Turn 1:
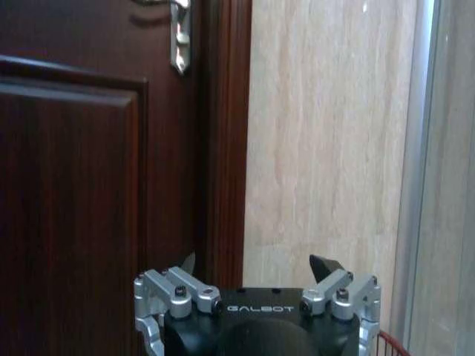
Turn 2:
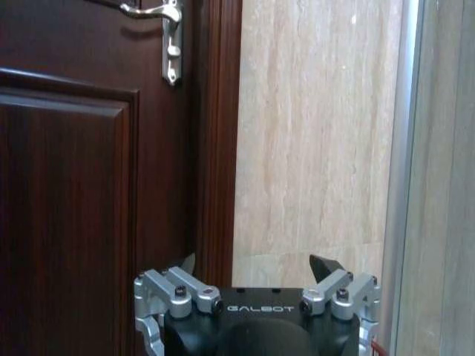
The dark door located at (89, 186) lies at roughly 508 mm from the camera.
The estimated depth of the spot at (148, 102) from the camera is 534 mm.
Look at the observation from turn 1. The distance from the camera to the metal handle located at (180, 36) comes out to 527 mm.
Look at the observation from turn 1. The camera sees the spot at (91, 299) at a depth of 523 mm.
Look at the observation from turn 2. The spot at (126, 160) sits 528 mm from the camera.
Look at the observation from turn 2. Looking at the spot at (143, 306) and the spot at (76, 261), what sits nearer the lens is the spot at (143, 306).
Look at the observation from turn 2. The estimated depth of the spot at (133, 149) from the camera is 531 mm.
